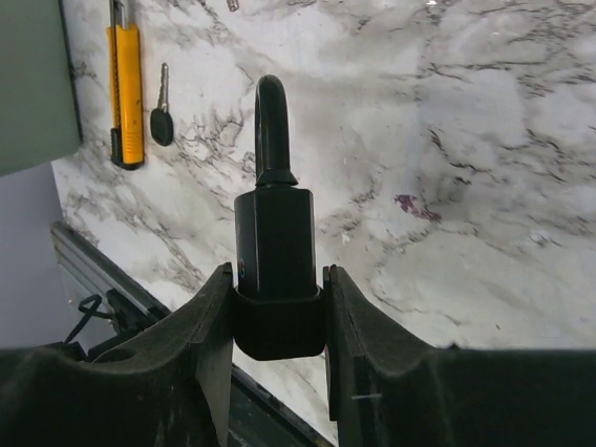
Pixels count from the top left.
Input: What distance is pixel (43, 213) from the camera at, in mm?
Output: 630 mm
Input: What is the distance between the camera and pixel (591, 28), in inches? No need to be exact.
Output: 5 in
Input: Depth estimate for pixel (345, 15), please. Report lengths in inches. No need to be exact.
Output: 8 in
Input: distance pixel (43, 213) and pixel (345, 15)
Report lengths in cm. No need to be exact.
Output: 61 cm
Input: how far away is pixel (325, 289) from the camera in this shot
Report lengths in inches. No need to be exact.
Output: 5 in
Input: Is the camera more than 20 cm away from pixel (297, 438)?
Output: yes
